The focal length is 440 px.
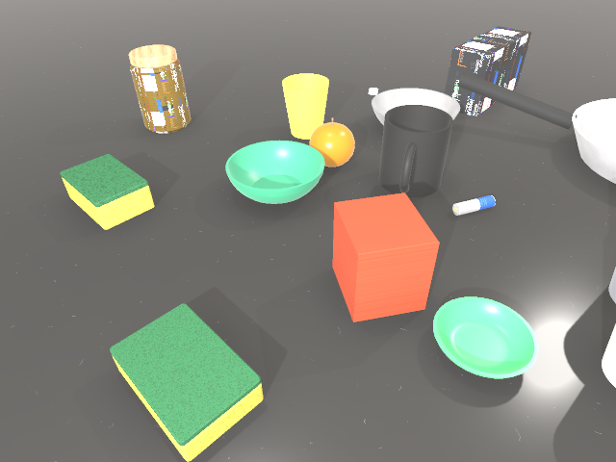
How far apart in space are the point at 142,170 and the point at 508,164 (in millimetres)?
508

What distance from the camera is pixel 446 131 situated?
51.0 cm

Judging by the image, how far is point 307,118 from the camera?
65.9cm

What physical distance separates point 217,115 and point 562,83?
65.2 centimetres

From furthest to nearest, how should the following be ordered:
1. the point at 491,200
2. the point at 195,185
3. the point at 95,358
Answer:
the point at 195,185 > the point at 491,200 > the point at 95,358

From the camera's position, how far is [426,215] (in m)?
0.53

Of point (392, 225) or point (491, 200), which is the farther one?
point (491, 200)

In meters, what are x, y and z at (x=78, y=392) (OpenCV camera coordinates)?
(-0.182, 0.128, 0.352)

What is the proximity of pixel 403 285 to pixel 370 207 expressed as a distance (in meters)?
0.07

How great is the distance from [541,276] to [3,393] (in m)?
0.49

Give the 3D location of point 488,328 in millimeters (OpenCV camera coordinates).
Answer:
(158, 86, 389)

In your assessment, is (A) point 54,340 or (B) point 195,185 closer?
(A) point 54,340

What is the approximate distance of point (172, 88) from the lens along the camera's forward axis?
0.67m

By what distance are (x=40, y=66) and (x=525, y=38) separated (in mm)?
978

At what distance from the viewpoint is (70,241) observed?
50.0 cm

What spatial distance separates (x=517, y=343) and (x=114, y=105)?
2.453 ft

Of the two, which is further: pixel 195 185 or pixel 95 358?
pixel 195 185

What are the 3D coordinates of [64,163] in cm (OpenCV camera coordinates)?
(-34.9, -9.7, 63.9)

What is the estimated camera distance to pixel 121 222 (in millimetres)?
523

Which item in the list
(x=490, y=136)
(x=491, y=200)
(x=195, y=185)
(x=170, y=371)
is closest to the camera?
(x=170, y=371)

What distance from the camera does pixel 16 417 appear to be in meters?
0.34

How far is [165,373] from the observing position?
1.084 feet

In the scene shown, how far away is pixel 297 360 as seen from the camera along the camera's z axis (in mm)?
372
